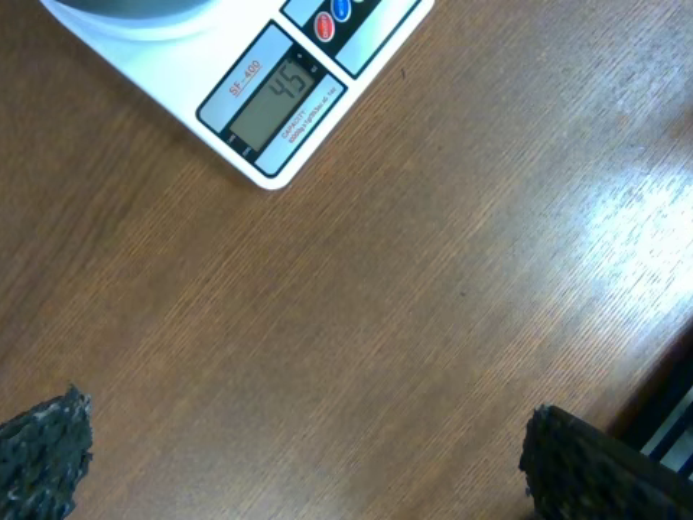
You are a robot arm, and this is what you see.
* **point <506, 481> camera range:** 29.7 centimeters.
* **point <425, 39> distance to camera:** 28.4 centimeters.
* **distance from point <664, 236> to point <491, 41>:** 16.2 centimeters.
